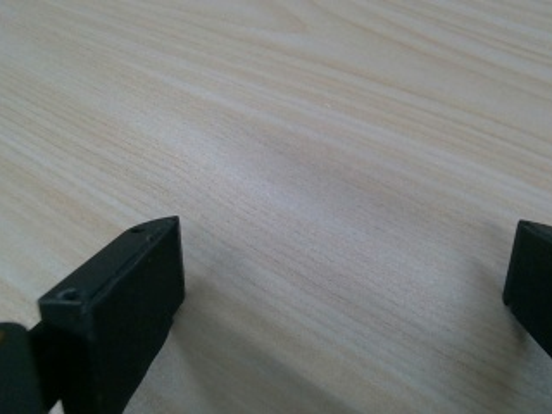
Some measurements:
1. Relative to the camera, is the spot at [213, 194] farther off than the spot at [399, 371]? (yes/no)
Yes
2. I need to know if the spot at [71, 112] is closer than 10 cm to the camera. (yes/no)
No
3. At what distance from the camera does the spot at [397, 23] appear?
15.1 cm
4. Which one is closer to the lens, the spot at [540, 130] or the spot at [259, 387], in this image?
The spot at [259, 387]
5. Report the depth value at the spot at [249, 271].
10.7 cm
